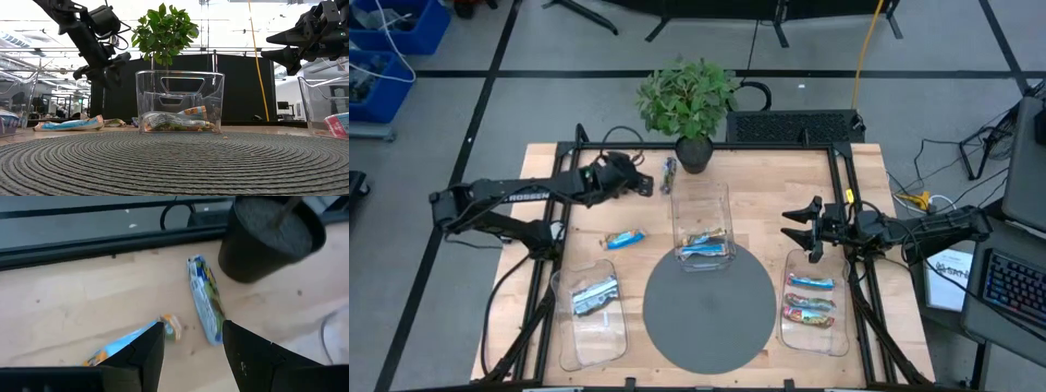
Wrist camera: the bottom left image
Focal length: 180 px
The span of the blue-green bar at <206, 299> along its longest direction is 13.1 centimetres.
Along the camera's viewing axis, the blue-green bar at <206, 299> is 23.6 centimetres out.
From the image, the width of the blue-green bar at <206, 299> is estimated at 3.6 centimetres.
